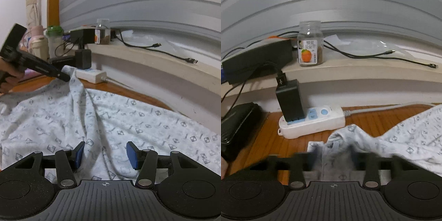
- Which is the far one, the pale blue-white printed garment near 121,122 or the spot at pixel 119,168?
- the pale blue-white printed garment near 121,122
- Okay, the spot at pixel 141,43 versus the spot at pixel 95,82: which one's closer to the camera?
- the spot at pixel 141,43
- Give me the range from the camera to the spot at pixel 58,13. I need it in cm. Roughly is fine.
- 83 cm
